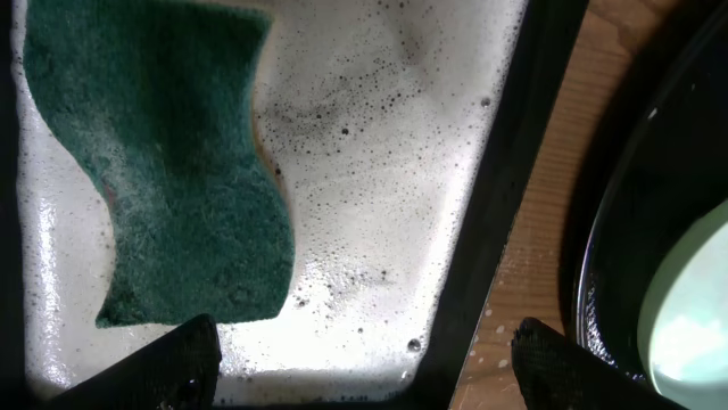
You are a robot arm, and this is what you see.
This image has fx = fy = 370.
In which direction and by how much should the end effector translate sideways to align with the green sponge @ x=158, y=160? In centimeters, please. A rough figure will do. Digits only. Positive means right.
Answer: -8
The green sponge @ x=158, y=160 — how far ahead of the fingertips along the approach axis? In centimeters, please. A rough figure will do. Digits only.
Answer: 6
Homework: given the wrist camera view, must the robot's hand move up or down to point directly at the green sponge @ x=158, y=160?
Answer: up
